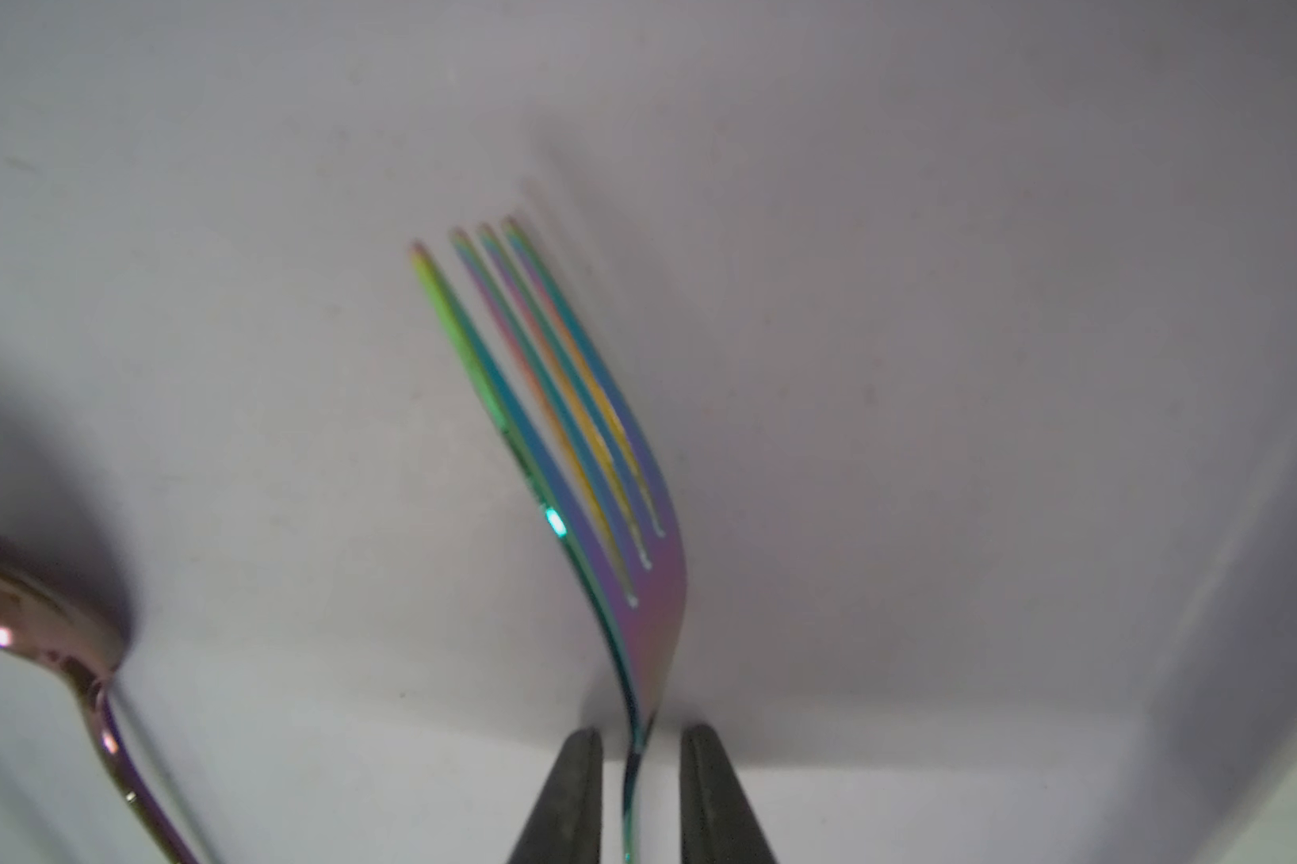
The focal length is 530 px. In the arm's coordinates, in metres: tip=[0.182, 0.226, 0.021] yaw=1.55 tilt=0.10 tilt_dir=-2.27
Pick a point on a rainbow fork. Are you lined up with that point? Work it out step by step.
Rainbow fork: pixel (568, 439)
Where the gripper would land: (652, 754)
Error right in the image ≈ -0.010 m
Error up in the image ≈ 0.060 m
Image right, in the arm's axes = (cos(yaw), sin(yaw)) = (cos(1.55), sin(1.55)) = (0.021, 1.000)
Image up, in the arm's axes = (-sin(yaw), cos(yaw)) = (-1.000, 0.021)
Move = error right × image right + error up × image up = -0.010 × (0.021, 1.000) + 0.060 × (-1.000, 0.021) = (-0.060, -0.009) m
Goal = tip + move = (0.182, 0.226) + (-0.060, -0.009) = (0.122, 0.217) m
Distance to move = √((-0.060)² + (-0.009)²) = 0.061 m
Lined up (within 0.02 m)? 0.061 ≥ 0.02, so no
